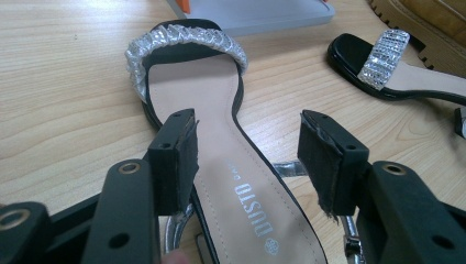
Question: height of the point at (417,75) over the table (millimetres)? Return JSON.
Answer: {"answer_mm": 22}

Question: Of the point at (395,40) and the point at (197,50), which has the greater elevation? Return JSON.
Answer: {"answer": "point at (395,40)"}

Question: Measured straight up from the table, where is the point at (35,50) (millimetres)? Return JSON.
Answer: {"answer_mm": 0}

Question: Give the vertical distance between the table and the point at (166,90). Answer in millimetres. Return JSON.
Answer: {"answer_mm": 17}

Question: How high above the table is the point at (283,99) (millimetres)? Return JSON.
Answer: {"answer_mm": 0}

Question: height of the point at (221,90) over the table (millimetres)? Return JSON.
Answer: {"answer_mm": 19}

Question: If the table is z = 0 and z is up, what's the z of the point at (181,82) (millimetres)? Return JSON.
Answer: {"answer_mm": 17}

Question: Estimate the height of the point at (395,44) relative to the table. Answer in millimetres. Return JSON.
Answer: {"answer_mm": 46}

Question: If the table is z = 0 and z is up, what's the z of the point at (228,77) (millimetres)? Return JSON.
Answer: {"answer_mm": 19}

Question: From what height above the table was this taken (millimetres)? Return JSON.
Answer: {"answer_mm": 163}

